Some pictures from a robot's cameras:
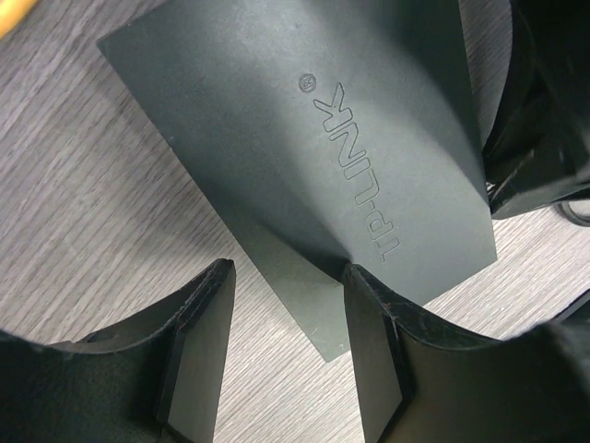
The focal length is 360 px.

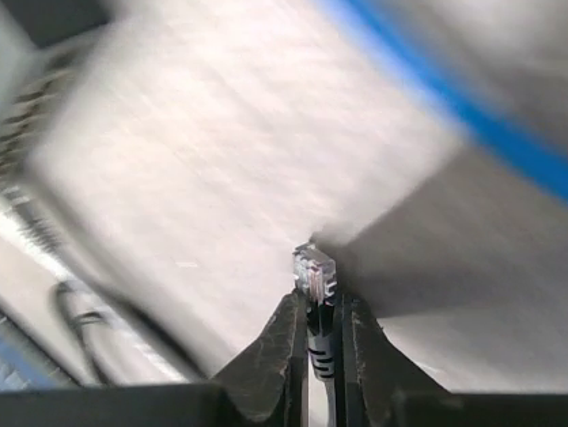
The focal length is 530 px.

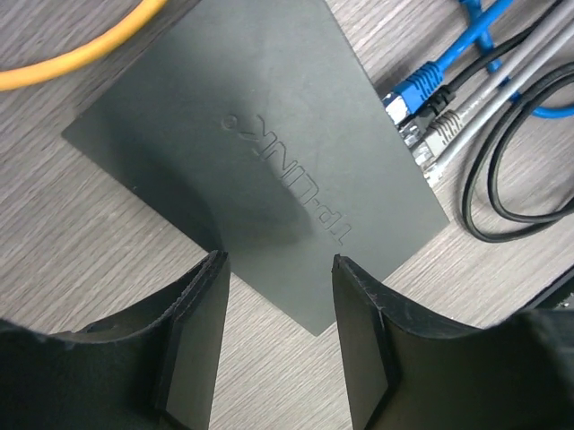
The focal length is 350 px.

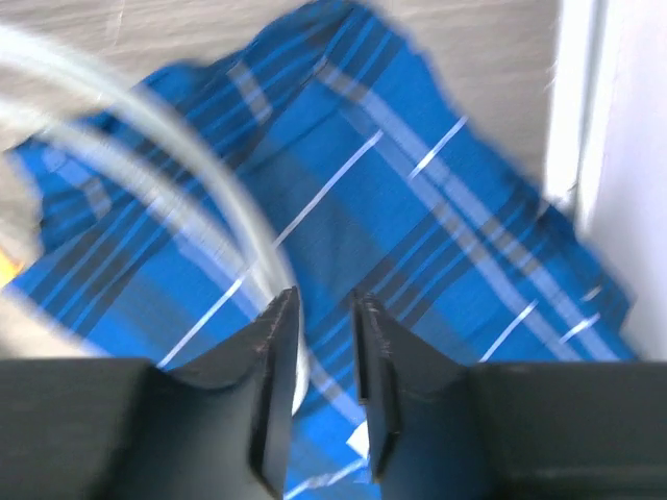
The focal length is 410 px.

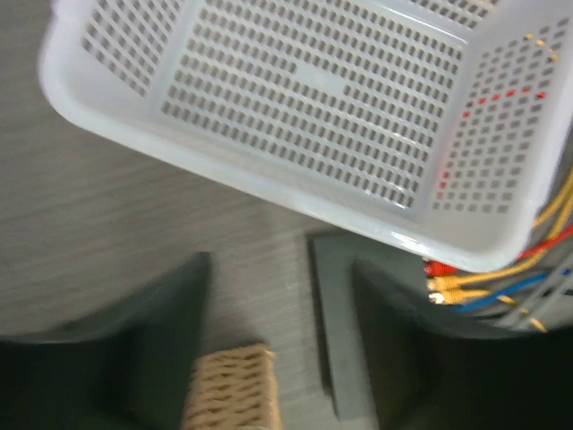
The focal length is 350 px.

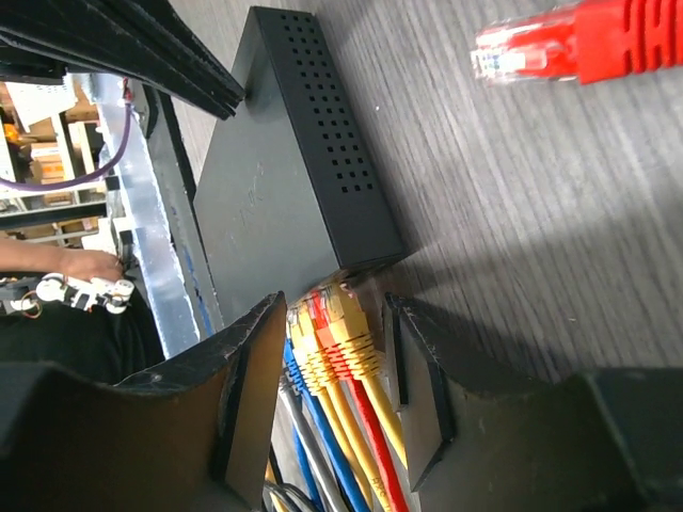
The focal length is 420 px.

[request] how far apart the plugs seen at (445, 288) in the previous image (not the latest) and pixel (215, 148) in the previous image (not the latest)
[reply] 24.7 centimeters
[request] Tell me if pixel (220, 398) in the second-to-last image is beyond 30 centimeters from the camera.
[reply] nope
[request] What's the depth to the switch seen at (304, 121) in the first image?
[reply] 11.5 centimeters
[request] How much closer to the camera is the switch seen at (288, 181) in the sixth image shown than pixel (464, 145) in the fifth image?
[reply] 17.6 centimeters
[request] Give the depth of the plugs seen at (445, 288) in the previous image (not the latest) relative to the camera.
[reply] 32.5 centimeters
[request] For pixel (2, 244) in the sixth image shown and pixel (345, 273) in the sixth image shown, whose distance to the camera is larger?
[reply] pixel (2, 244) in the sixth image shown
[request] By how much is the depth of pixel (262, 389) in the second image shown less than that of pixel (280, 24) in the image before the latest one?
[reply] 25.0 centimeters
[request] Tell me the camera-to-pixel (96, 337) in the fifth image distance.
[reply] 6.1 centimeters
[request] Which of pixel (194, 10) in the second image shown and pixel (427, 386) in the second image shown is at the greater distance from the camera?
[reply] pixel (194, 10) in the second image shown
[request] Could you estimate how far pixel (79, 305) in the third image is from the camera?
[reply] 17.0 centimeters
